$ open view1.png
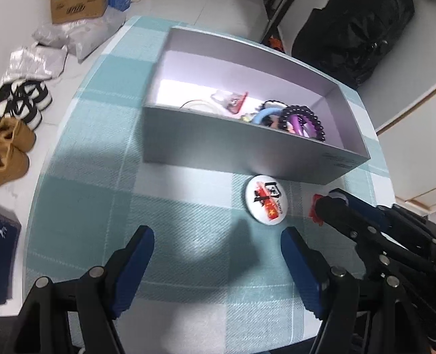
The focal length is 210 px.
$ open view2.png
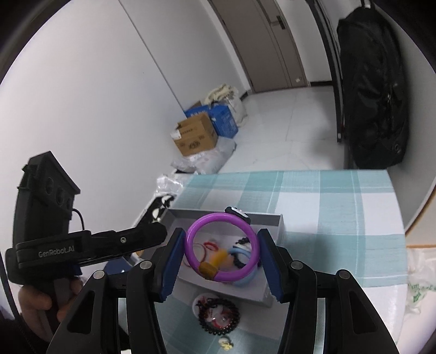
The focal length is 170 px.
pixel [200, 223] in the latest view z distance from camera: 0.11 metres
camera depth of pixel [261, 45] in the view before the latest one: 0.28 metres
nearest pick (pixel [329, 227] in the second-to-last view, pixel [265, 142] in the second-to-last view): Pixel [265, 142] in the second-to-last view
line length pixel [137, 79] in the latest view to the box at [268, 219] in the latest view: 1.22 metres
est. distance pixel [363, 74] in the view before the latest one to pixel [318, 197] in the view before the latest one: 0.48 metres
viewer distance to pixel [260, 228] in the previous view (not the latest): 0.16 metres
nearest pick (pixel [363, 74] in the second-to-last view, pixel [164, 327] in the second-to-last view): Pixel [164, 327] in the second-to-last view
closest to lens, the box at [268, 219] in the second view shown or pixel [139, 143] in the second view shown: The box at [268, 219] in the second view shown
